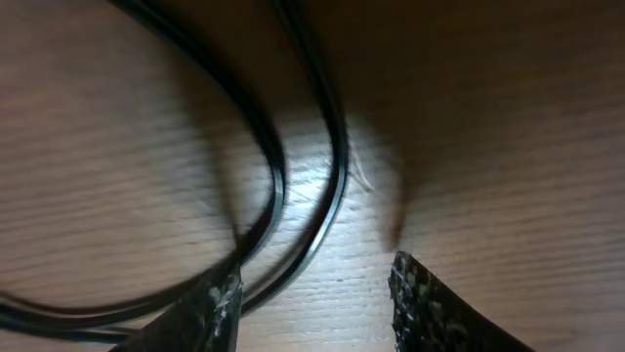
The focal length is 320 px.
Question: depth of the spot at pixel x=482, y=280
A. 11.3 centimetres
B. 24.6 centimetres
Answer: A. 11.3 centimetres

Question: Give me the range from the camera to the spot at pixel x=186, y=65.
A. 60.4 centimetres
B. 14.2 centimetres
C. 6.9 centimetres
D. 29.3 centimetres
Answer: C. 6.9 centimetres

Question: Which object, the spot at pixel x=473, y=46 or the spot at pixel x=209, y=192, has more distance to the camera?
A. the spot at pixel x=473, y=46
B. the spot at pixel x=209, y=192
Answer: B. the spot at pixel x=209, y=192

